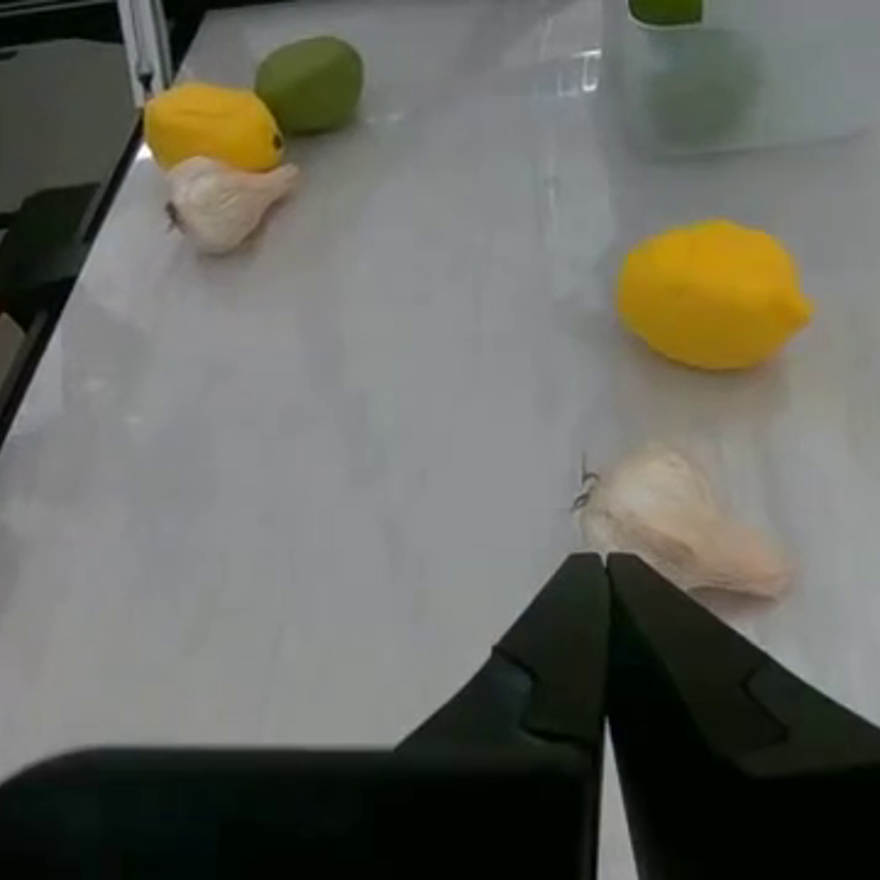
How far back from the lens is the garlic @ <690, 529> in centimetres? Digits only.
22.1
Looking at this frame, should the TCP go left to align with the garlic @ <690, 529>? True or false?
false
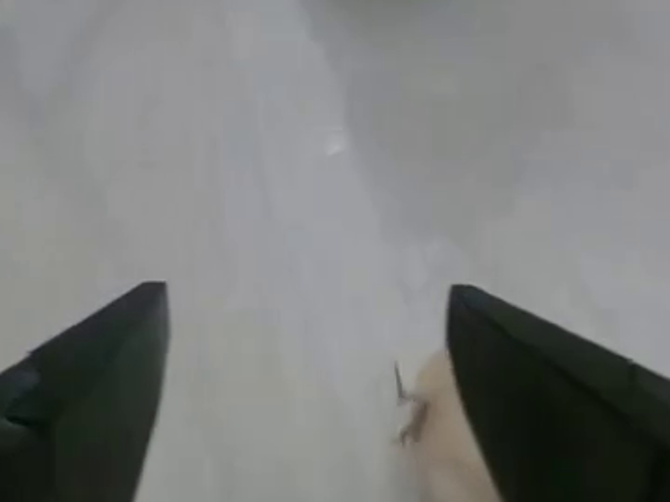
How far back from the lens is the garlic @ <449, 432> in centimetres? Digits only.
13.2
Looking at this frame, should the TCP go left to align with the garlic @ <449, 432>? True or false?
false
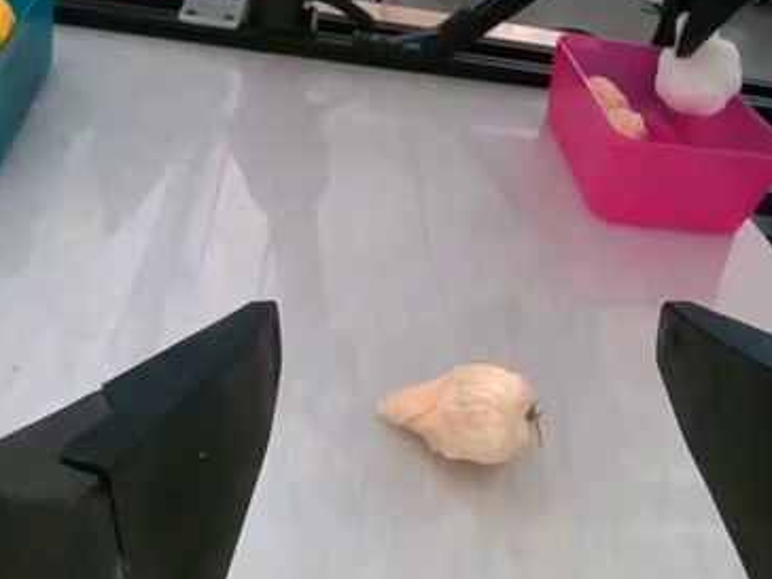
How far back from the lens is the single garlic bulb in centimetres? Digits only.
27.9
